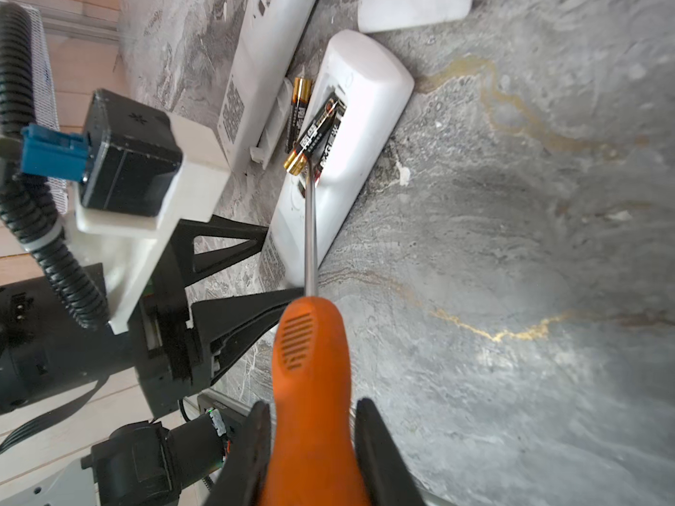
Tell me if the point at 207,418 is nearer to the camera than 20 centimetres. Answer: No.
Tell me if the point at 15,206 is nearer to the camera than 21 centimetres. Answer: Yes.
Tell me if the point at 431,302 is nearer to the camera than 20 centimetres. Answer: Yes.
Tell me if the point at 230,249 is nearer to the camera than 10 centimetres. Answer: No.
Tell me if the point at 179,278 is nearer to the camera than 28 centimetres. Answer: Yes.
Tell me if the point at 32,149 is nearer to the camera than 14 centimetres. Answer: Yes.
